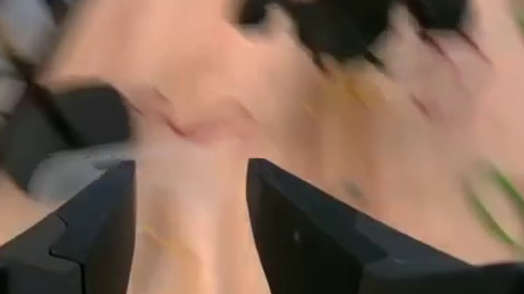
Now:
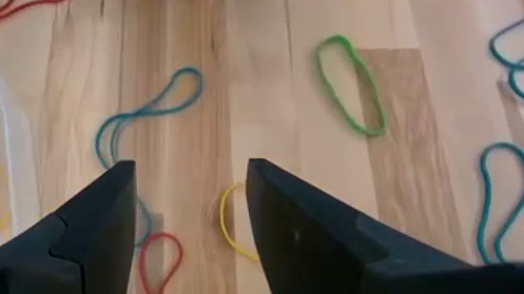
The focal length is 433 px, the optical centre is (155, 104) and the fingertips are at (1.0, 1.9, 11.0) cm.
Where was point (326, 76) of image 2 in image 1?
[483, 204]
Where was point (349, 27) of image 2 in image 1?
[500, 158]
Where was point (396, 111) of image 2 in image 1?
out of view
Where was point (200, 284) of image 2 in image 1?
out of view
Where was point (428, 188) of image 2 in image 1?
out of view
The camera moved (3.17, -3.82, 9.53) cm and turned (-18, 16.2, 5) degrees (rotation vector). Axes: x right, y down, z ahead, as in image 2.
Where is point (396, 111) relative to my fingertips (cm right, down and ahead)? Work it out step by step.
Match in image 1: out of view, so can't triangulate
Depth by eye ≈ 28.2 cm
Right of the camera ≈ 15.9 cm
Down from the camera ≈ 0.5 cm
Offset = (right, down, depth) − fingertips = (15.9, 0.5, 28.2) − (1.0, 1.9, 11.0) = (14.9, -1.4, 17.2) cm
Between the fingers? no
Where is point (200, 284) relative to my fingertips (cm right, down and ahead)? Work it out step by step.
Match in image 1: out of view, so can't triangulate
Depth by eye ≈ 25.3 cm
Right of the camera = (x − centre x) × depth ÷ focal length = (200 − 155) × 25.3 ÷ 433 = 2.6 cm
Down from the camera = (y − centre y) × depth ÷ focal length = (284 − 104) × 25.3 ÷ 433 = 10.5 cm
Offset = (right, down, depth) − fingertips = (2.6, 10.5, 25.3) − (1.0, 1.9, 11.0) = (1.6, 8.6, 14.3) cm
Between the fingers? no
